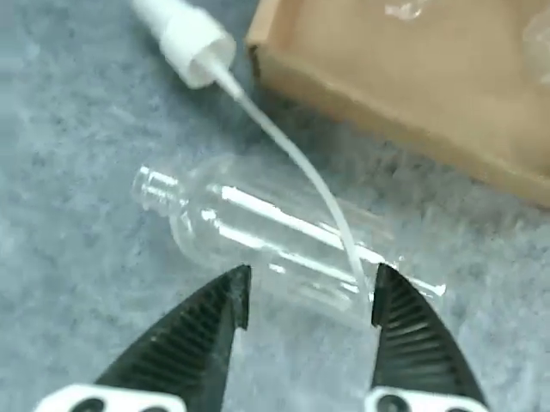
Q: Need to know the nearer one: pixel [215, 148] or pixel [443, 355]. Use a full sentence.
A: Comparing pixel [215, 148] and pixel [443, 355], the smaller distance from the camera belongs to pixel [443, 355].
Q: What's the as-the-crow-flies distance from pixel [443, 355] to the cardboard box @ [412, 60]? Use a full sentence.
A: Measured point to point, pixel [443, 355] and the cardboard box @ [412, 60] are 3.8 inches apart.
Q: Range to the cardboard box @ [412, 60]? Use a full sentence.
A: Measured from the camera, the cardboard box @ [412, 60] is 5.3 inches away.
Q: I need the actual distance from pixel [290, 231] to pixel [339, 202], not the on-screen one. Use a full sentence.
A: The Euclidean distance from pixel [290, 231] to pixel [339, 202] measures 0.8 inches.
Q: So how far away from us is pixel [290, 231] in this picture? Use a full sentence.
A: The camera sees pixel [290, 231] at a depth of 5.6 inches.
